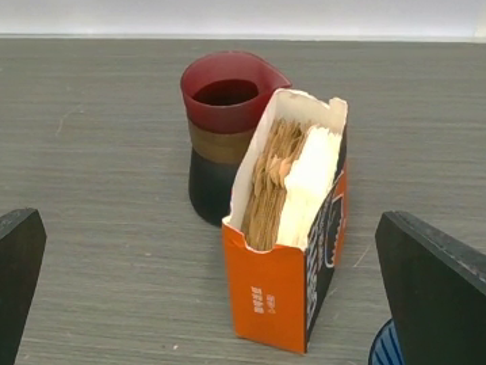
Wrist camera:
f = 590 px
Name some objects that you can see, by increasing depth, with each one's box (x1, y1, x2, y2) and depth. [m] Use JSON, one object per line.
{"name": "orange box", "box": [222, 90, 348, 354], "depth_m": 0.371}
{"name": "red and black mug", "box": [180, 52, 291, 227], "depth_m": 0.489}

